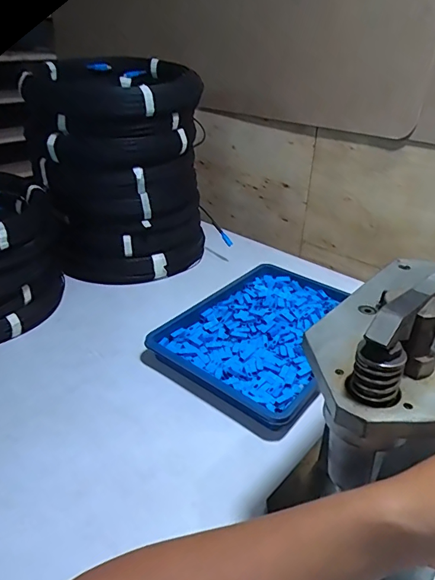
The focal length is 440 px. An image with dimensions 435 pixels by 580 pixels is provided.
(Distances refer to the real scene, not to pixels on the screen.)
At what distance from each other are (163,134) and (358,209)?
0.45 m

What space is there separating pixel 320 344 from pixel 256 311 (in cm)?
38.5

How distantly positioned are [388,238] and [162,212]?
45.4 cm

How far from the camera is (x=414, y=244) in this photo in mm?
860

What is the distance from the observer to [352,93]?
0.84 metres

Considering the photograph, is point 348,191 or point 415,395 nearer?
point 415,395

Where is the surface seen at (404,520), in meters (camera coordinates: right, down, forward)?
(0.102, 0.126, 0.241)

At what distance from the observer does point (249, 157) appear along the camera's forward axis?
43.11 inches

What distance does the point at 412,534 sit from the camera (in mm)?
240

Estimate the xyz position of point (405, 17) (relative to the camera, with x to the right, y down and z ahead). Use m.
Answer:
(0.308, -0.447, 0.728)

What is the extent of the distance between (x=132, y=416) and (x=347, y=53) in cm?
73.7

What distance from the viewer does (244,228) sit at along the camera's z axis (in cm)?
116.4

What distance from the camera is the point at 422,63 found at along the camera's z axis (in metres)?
0.74

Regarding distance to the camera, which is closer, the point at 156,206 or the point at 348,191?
the point at 156,206

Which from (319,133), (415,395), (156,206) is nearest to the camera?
(415,395)

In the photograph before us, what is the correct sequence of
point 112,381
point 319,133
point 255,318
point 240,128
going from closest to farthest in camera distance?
point 112,381
point 255,318
point 319,133
point 240,128

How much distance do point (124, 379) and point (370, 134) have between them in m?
0.64

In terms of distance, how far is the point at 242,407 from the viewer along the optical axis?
55.4cm

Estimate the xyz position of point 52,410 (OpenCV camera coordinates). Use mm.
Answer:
(-205, 150, 552)

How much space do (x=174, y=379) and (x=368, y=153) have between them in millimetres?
587

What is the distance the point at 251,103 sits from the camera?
1.05m

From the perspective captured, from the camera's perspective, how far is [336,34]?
0.82 metres

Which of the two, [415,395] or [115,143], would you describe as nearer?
[415,395]
